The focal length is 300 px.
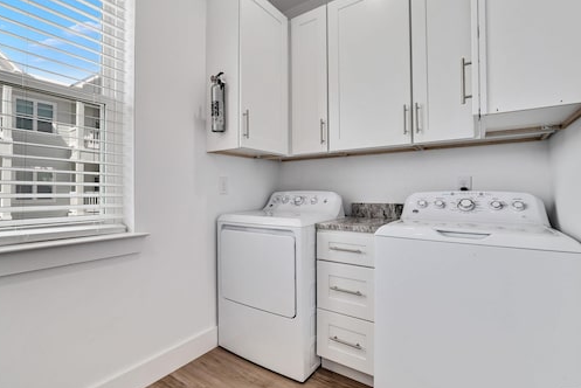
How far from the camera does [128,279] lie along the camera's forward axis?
1505 millimetres

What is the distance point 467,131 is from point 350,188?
35.1 inches

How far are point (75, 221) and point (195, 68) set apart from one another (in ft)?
3.82

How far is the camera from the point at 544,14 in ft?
3.93

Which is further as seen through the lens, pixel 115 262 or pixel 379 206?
pixel 379 206

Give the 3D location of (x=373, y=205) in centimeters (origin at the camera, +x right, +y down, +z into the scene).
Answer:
(60, 8, 226)

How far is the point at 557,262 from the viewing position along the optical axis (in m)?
1.11

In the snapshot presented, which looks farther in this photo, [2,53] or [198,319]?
[198,319]

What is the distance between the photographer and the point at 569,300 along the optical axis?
110 cm

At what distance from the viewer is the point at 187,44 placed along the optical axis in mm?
1820

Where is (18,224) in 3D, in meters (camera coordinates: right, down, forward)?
(-1.12, 0.13, 1.12)

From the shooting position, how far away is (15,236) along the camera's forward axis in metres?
1.11

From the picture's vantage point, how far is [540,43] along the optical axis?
3.94ft

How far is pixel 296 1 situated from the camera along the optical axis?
253cm

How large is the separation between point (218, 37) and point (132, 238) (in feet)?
4.50

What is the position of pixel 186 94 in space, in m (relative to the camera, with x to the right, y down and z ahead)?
(-0.66, -0.63, 1.81)

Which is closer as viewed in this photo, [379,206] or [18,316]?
[18,316]

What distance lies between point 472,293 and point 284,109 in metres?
1.59

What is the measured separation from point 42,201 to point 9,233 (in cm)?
18

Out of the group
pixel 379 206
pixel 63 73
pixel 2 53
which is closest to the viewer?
pixel 2 53

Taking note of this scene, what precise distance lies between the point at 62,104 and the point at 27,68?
0.19 meters

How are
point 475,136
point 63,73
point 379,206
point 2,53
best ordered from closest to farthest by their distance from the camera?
point 2,53 → point 63,73 → point 475,136 → point 379,206

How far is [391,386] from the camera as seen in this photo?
1.37m
